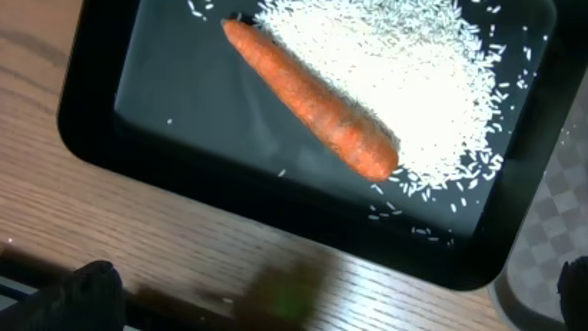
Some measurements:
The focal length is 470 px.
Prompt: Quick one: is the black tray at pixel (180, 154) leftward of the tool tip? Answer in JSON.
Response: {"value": true}

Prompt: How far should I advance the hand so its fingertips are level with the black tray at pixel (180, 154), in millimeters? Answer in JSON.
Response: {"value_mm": 193}

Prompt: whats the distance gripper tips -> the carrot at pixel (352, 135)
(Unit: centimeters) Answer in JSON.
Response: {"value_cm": 17.2}

